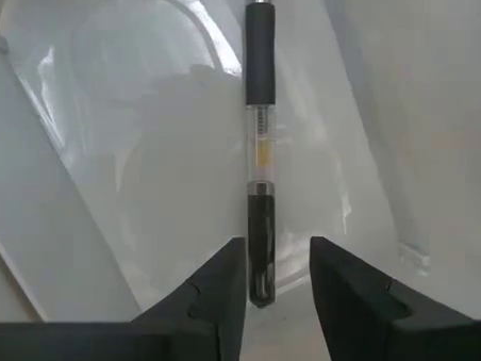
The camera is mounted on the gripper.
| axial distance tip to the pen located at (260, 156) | 43 mm. |
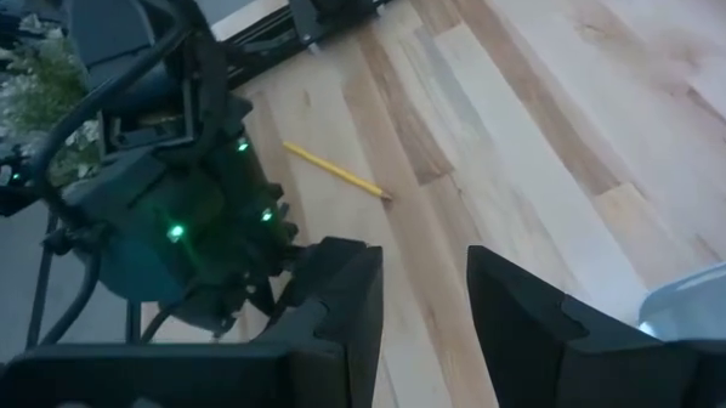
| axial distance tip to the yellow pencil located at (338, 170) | 330 mm. |
